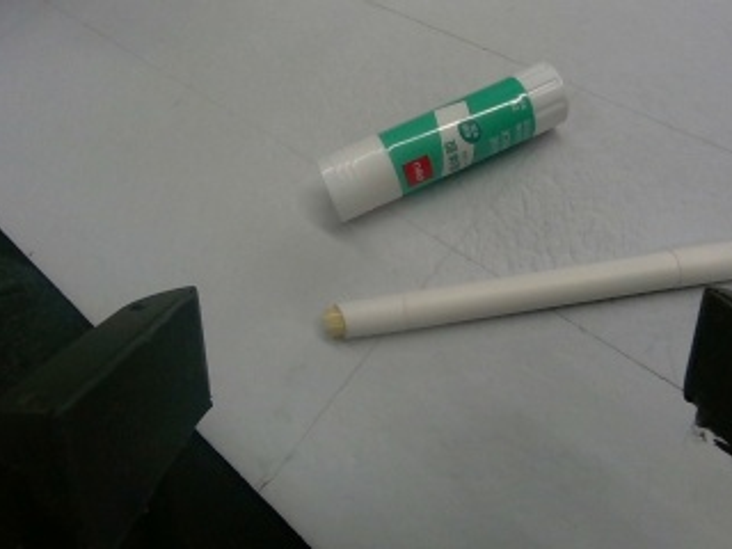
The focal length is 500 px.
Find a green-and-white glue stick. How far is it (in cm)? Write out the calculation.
Pixel: (442, 138)
Endpoints: (328, 192), (563, 85)
Size in the image = √((563 − 328)² + (192 − 85)²) = 258 px
Physical size ≈ 9.7 cm
Distance = focal length × physical size / size in the image = 500 × 9.7 / 258 = 18.8 cm
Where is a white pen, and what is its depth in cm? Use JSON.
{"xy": [545, 287], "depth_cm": 16.9}
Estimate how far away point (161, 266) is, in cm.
20.8
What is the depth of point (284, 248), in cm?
20.2
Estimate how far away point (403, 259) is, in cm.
19.2
